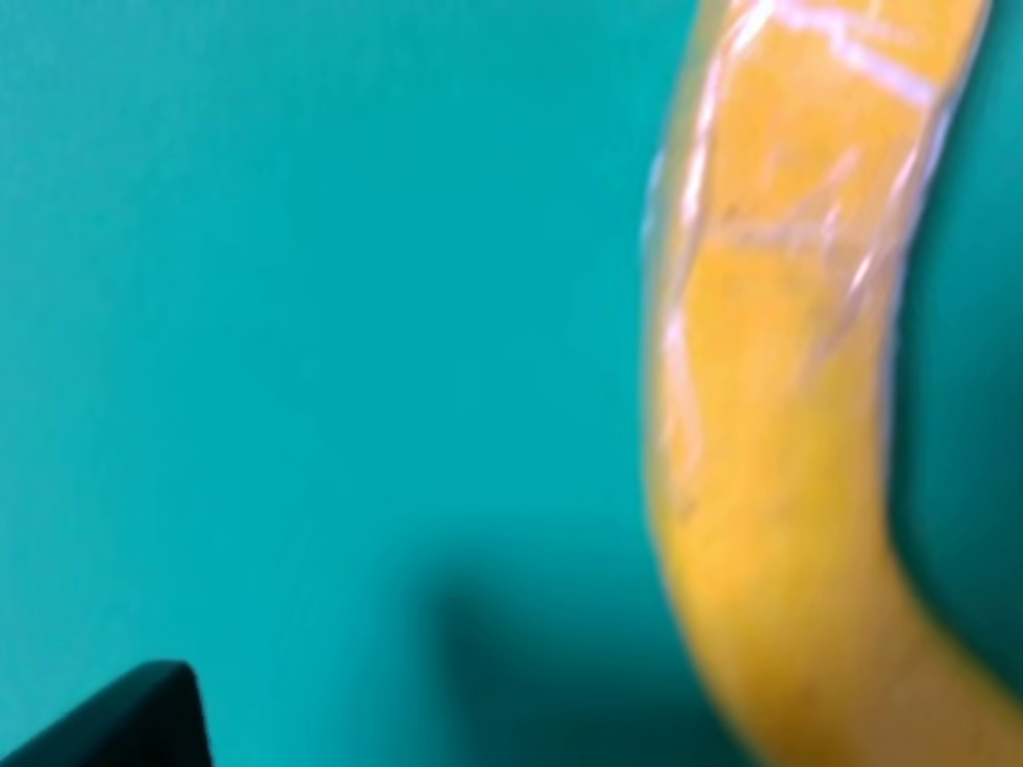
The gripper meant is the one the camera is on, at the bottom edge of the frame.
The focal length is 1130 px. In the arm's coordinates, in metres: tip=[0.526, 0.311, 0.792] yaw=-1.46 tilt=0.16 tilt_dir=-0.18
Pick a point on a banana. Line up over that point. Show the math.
Banana: pixel (811, 112)
Going straight down, the gripper lands at: (613, 576)
Error right in the image ≈ 0.025 m
Error up in the image ≈ 0.066 m
Image right, in the arm's axes = (cos(yaw), sin(yaw)) = (cos(-1.46), sin(-1.46)) = (0.111, -0.994)
Image up, in the arm's axes = (-sin(yaw), cos(yaw)) = (0.994, 0.111)
Move = error right × image right + error up × image up = 0.025 × (0.111, -0.994) + 0.066 × (0.994, 0.111) = (0.068, -0.018) m
Goal = tip + move = (0.526, 0.311) + (0.068, -0.018) = (0.594, 0.293) m
Distance to move = √(0.068² + (-0.018)²) = 0.070 m
Already lined up (within 0.02 m)? 0.070 ≥ 0.02, so no
